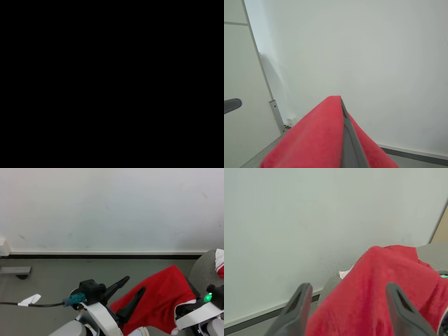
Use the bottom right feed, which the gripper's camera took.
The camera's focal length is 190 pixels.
Quick one: depth of point x=366, y=182?
(1) 20.2 centimeters
(2) 86.9 centimeters
(3) 41.9 centimeters
Answer:
(2) 86.9 centimeters
How far from the camera would you say point x=279, y=178 is?
(1) 28.9 centimeters
(2) 61.3 centimeters
(3) 130.3 centimeters
Answer:
(2) 61.3 centimeters
Please tell me the depth of point x=412, y=210 as seen from the camera.
(1) 125.2 centimeters
(2) 63.9 centimeters
Answer:
(1) 125.2 centimeters
Depth ordering question: point x=423, y=232 in front of point x=245, y=210 relative to the camera?
(1) No
(2) Yes
Answer:
(1) No
Is it point x=274, y=189 or point x=358, y=194 that's closer to the camera?
(1) point x=274, y=189
(2) point x=358, y=194
Answer:
(1) point x=274, y=189
